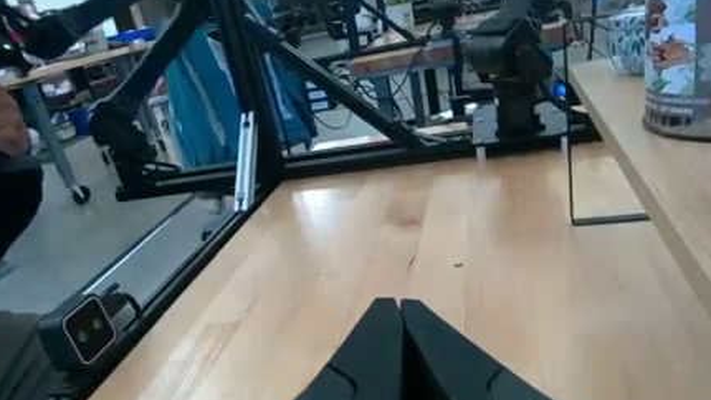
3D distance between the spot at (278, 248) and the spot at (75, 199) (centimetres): 409.4
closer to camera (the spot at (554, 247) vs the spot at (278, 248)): spot at (554, 247)
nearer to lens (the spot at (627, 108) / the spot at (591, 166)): spot at (627, 108)
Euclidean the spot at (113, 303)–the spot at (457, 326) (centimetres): 29.4
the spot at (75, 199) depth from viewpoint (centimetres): 411.1
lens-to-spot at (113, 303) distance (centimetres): 45.9
